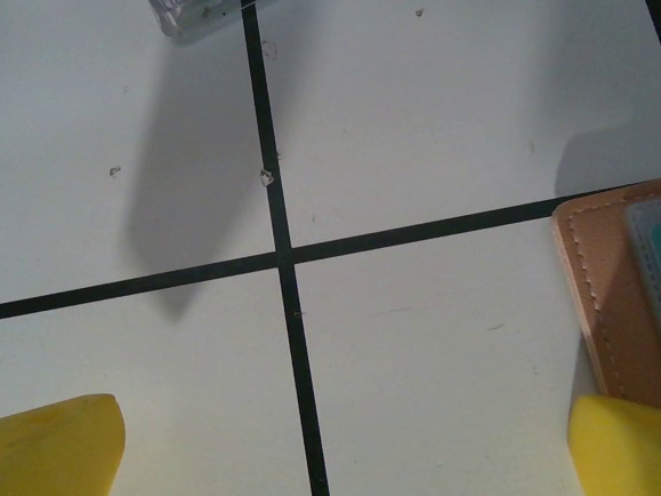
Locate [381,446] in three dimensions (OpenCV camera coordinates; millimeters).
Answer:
(11, 44, 98)

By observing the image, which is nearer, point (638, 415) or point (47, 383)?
point (638, 415)

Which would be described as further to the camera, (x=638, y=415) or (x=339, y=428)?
(x=339, y=428)

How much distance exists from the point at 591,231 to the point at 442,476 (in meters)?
0.063

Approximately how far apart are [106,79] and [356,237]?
8.2 cm

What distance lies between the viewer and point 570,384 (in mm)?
95

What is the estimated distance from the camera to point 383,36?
116 millimetres

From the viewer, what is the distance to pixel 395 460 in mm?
97

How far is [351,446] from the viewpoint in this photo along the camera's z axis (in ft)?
0.325

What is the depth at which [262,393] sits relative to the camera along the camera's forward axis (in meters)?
0.104

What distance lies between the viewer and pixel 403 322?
102 millimetres

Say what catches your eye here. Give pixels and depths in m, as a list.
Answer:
- card holder (613, 309): 0.096 m

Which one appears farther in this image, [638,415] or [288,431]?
[288,431]

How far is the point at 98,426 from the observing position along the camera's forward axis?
8.7 centimetres

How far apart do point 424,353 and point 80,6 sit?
13.4 cm

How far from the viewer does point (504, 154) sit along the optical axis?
107 millimetres

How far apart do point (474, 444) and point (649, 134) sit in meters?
0.081

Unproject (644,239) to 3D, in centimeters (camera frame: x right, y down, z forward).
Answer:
(6.9, -0.2, 9.7)
